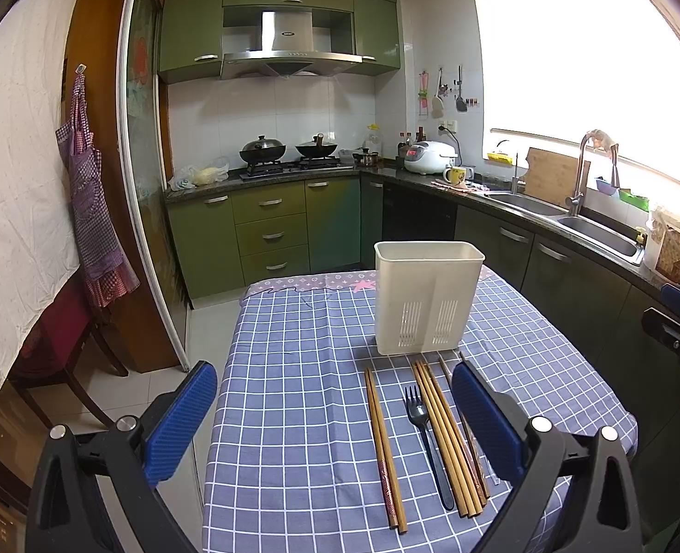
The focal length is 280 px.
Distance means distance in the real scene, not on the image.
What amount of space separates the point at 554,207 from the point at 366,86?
1.861m

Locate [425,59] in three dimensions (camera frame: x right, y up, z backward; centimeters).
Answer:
(64.9, 162.9, -159.5)

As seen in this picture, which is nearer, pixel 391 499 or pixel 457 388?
pixel 457 388

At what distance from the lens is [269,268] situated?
1887 millimetres

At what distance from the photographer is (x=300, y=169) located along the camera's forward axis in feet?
5.944

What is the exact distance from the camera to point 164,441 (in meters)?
0.061

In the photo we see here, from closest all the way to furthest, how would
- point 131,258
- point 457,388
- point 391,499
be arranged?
point 457,388
point 391,499
point 131,258

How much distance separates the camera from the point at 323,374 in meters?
0.379

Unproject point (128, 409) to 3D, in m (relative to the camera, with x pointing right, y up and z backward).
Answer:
(-1.036, -0.646, -0.988)

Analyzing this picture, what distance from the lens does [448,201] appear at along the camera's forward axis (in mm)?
1185

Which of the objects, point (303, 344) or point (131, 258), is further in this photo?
point (131, 258)

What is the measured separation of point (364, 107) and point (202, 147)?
1385 millimetres

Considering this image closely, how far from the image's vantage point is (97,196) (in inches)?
29.39

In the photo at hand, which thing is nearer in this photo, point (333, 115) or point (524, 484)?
point (524, 484)

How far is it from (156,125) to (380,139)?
1.780 m

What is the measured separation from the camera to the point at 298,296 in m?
0.566

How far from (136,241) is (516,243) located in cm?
147.7

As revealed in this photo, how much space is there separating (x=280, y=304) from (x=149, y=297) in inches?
36.47

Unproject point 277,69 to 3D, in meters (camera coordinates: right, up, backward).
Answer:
(-0.434, 1.478, -1.586)

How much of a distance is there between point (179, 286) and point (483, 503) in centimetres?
181.8

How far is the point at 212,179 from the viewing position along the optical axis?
5.463 feet

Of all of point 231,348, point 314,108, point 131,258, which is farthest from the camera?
point 314,108

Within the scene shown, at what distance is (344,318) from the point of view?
0.498 m
